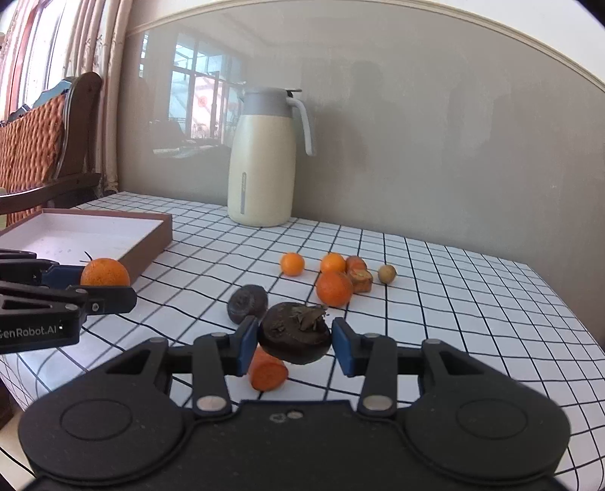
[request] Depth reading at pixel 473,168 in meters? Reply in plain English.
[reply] Approximately 0.506 metres.
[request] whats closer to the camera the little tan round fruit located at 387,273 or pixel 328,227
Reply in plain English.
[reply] The little tan round fruit located at 387,273.
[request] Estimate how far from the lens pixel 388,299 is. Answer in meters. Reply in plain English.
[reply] Pixel 388,299 sits about 0.344 metres away.
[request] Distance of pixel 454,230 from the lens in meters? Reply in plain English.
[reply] It's about 0.565 metres away.
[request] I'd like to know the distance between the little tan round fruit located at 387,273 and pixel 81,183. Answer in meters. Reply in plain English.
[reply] Looks like 0.833 metres.
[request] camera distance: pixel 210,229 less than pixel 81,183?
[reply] yes
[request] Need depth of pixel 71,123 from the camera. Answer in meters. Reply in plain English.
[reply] The camera is 0.569 metres from pixel 71,123.
